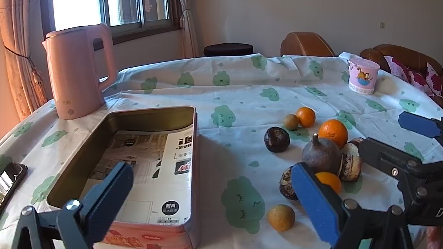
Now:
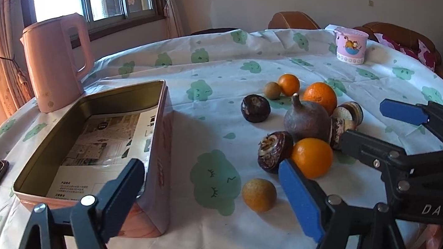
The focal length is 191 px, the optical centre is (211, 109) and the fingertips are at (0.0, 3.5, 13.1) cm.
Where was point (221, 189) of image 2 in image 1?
[248, 212]
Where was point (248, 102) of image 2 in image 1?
[271, 134]
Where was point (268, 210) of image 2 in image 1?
[287, 230]
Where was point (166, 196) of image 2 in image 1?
[198, 217]
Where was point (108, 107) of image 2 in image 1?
[135, 124]
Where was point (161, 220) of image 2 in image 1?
[195, 237]
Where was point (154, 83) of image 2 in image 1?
[184, 108]
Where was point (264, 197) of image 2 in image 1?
[286, 220]
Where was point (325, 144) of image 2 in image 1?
[336, 176]
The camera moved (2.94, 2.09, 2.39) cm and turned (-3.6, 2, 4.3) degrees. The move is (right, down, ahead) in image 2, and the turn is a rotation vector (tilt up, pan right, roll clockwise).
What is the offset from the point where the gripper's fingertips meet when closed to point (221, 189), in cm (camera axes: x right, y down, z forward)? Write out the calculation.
Same point in image 1: (248, 212)
Lens distortion: too large to triangulate
Estimated depth ≈ 15.0 cm
Right of the camera ≈ 0.8 cm
Down from the camera ≈ 6.7 cm
Offset = (right, down, depth) - fingertips = (0.8, 6.7, 15.0) - (0.0, 3.5, 13.1) = (0.8, 3.2, 1.9) cm
Between the fingers? no
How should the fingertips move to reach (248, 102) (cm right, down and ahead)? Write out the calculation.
Same point in image 1: (271, 134)
Lens distortion: too large to triangulate
Estimated depth ≈ 23.0 cm
Right of the camera = (x - centre x) * depth / focal length = (248 - 211) * 23.0 / 191 = 4.5 cm
Down from the camera = (y - centre y) * depth / focal length = (102 - 109) * 23.0 / 191 = -0.8 cm
Offset = (right, down, depth) - fingertips = (4.5, -0.8, 23.0) - (0.0, 3.5, 13.1) = (4.5, -4.3, 9.9) cm
Between the fingers? no
